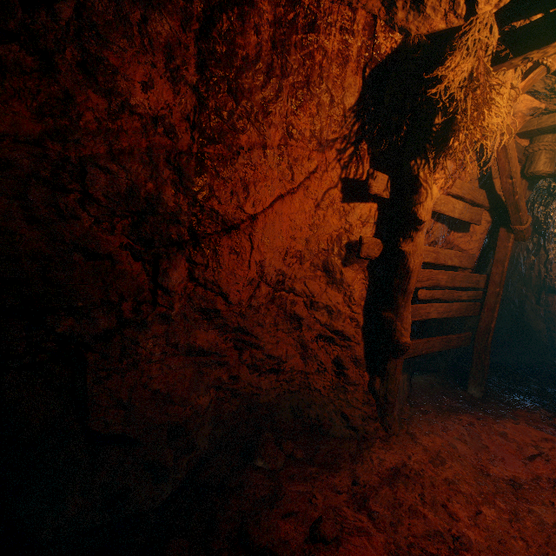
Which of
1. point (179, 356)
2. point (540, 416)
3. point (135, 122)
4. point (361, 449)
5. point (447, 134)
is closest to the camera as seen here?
point (135, 122)

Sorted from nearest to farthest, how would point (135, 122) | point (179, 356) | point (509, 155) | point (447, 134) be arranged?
point (135, 122), point (179, 356), point (447, 134), point (509, 155)

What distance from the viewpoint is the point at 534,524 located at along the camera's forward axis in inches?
95.3

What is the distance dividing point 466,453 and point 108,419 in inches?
152

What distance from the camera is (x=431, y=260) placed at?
3.81 metres

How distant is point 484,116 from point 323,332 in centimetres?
267

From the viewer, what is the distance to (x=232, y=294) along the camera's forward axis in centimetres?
259

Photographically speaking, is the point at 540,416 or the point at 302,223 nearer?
the point at 302,223

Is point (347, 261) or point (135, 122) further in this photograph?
point (347, 261)

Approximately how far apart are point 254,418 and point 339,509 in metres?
1.20

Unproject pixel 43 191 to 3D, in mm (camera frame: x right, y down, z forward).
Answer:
(-1503, -555, 1784)

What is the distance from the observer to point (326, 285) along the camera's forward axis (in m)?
3.22

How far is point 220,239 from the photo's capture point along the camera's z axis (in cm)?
242

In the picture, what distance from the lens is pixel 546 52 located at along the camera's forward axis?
245cm

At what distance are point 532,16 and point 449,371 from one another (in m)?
5.48

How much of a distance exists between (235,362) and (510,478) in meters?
3.23

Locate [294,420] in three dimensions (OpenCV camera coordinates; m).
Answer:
(0.21, 1.75, 3.40)

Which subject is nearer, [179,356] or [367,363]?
[179,356]

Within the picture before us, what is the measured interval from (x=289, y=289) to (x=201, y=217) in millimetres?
1266

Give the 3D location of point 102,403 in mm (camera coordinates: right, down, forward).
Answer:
(-1362, 972, 2152)

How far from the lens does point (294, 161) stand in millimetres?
2877

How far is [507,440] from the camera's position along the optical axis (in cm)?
352

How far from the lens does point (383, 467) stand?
2.82m
